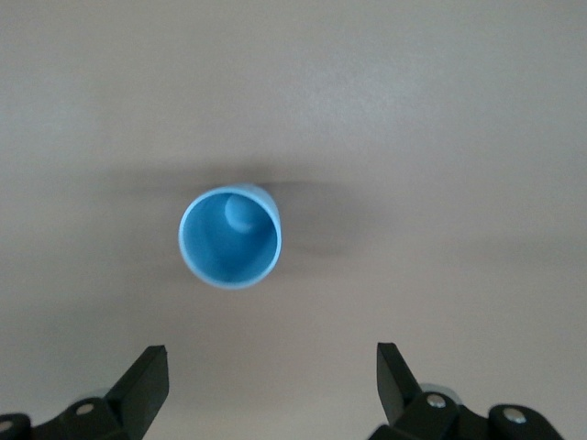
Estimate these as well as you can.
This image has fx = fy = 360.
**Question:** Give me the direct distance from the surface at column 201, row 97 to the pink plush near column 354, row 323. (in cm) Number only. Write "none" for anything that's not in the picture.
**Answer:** none

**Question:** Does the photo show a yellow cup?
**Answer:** nope

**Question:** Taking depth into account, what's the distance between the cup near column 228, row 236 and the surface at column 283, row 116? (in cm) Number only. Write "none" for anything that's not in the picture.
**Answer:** 13.0

